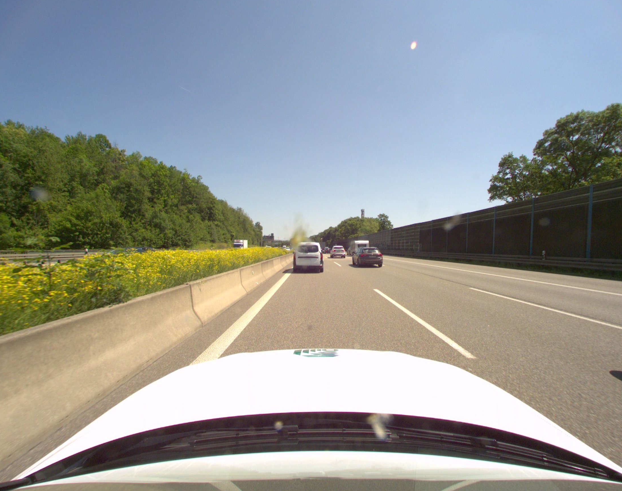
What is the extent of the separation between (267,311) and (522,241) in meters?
21.7

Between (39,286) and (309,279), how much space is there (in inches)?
404

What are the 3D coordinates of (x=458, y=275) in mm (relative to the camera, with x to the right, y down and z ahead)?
(7447, 1512, 13906)

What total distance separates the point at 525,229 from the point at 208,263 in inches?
896

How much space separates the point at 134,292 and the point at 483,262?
24775 millimetres

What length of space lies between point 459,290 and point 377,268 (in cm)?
957

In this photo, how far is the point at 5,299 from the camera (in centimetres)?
268

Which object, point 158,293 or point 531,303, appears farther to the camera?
point 531,303

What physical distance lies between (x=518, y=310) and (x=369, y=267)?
1342cm

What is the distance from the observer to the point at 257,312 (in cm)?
656

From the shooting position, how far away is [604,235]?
14590 mm

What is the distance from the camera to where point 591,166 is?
123 ft

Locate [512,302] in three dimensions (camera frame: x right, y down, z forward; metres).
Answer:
(5.29, 1.49, 7.23)

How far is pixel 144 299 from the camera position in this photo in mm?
3831

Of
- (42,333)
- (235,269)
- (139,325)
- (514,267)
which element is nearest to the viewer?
(42,333)

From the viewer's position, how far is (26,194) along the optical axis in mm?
43966

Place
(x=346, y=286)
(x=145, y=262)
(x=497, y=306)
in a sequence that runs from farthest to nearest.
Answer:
1. (x=346, y=286)
2. (x=497, y=306)
3. (x=145, y=262)

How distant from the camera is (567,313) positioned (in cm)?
606

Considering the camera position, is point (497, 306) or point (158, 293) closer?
point (158, 293)

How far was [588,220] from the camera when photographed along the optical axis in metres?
15.6

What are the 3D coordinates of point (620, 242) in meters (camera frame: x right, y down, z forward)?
(15.59, -0.14, 13.82)

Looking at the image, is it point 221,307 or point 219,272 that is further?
point 219,272

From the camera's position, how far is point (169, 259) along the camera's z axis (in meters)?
6.19
